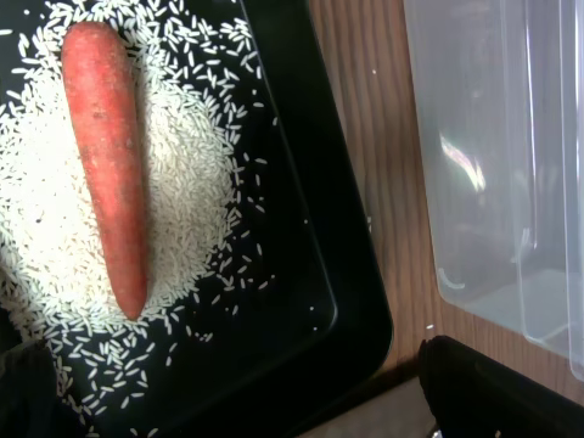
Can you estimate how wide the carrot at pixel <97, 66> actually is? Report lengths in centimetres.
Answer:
I'd put it at 2.4cm.
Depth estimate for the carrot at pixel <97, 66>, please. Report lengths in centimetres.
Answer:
Around 15.6cm.
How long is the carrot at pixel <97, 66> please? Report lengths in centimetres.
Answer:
Around 13.4cm long.
